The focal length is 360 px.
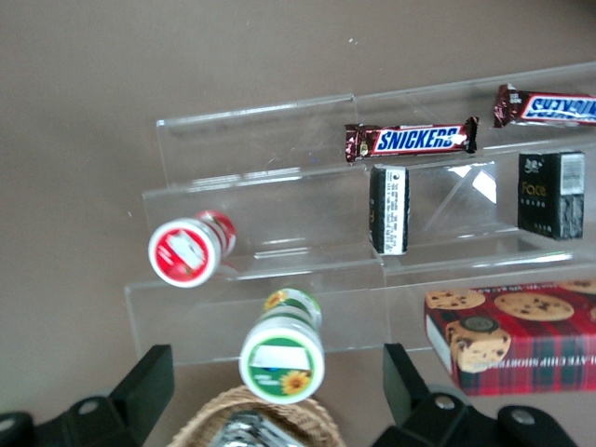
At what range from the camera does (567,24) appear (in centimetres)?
40.4

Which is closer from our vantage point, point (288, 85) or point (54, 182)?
point (288, 85)

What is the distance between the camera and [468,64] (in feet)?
1.360

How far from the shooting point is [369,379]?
481 mm

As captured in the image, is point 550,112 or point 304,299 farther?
point 550,112

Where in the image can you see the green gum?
(281, 358)

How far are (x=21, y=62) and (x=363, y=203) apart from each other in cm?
45.6

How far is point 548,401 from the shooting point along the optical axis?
47.5 cm

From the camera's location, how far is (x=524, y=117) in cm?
37.7

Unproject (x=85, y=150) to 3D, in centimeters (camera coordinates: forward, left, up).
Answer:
(45.2, 27.6, 9.4)

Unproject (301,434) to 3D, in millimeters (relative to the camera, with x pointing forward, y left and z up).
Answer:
(472, 1, -279)

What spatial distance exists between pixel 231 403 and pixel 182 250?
0.243m

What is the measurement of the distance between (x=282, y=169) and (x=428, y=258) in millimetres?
202

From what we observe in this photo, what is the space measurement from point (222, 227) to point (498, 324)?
238mm

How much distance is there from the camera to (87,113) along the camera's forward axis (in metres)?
0.445

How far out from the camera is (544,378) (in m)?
0.223

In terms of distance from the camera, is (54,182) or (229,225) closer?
(229,225)

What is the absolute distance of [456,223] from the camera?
0.438m
